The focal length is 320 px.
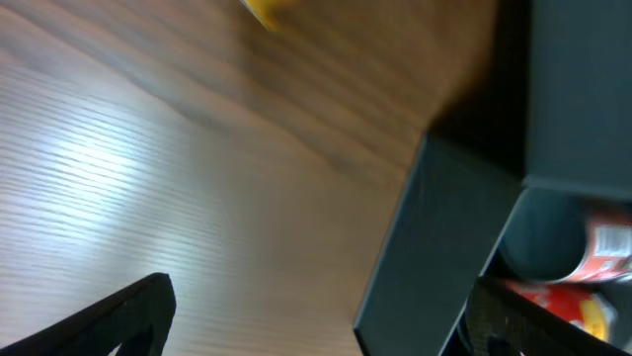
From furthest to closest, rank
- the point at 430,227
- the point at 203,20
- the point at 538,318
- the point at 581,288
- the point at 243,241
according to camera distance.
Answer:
the point at 581,288
the point at 243,241
the point at 430,227
the point at 203,20
the point at 538,318

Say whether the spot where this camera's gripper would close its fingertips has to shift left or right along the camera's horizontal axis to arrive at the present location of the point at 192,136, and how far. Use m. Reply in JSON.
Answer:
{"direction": "left", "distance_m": 0.069}

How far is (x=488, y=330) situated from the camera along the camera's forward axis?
0.083m

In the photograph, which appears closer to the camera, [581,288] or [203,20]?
[203,20]

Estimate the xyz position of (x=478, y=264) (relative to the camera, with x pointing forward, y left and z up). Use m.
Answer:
(0.160, -0.080, -0.043)

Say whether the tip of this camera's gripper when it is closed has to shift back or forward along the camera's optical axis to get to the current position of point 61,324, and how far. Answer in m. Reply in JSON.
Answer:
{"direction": "back", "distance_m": 0.033}

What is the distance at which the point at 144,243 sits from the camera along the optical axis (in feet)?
0.640

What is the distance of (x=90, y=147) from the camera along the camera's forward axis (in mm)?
164

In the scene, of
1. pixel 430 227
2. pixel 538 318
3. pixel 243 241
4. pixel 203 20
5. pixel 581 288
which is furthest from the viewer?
pixel 581 288

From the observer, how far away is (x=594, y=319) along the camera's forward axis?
8.94 inches

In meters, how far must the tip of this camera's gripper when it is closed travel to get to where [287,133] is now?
0.113

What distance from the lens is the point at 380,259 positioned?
0.249m

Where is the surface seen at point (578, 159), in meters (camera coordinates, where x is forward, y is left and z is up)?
(0.156, -0.128, 0.009)

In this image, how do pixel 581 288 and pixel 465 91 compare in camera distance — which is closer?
pixel 465 91

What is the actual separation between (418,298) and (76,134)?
21.4 cm

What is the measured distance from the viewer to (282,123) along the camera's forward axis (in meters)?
0.185

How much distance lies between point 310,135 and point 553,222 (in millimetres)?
166

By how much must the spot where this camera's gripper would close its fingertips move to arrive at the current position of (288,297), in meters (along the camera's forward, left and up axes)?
(0.149, 0.022, -0.057)

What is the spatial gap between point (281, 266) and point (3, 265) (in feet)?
0.524

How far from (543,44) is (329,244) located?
0.174 metres

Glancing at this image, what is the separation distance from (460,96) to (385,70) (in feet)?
0.191

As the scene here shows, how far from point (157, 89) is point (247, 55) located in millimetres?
48

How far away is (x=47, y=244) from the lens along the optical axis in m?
0.180

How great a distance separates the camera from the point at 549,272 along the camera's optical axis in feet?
0.676

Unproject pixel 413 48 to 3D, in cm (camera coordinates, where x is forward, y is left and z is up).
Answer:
(18.7, -5.5, 7.6)

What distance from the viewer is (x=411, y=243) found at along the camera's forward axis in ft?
0.700

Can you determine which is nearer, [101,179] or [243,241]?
[101,179]
